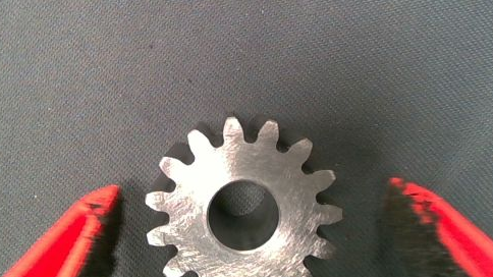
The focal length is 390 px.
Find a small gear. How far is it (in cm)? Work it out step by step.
Pixel: (242, 254)
Endpoints: (164, 172), (320, 258)
Size in the image = sqrt((320 - 164)^2 + (258 - 172)^2) = 178 px
Actual size: about 3.7 cm
Depth = focal length * actual size / size in the image = 390 * 3.7 / 178 = 8.1 cm
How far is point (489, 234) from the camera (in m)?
0.100
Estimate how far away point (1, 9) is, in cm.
9.9
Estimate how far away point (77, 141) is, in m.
0.100
